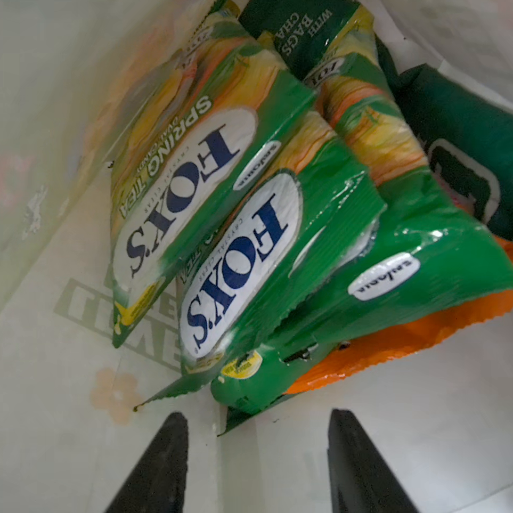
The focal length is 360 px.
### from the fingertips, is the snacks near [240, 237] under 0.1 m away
Yes.

